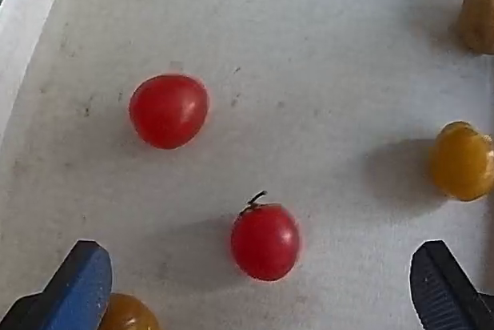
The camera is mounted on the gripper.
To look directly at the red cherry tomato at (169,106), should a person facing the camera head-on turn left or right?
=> right
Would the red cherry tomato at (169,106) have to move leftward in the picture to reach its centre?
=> no
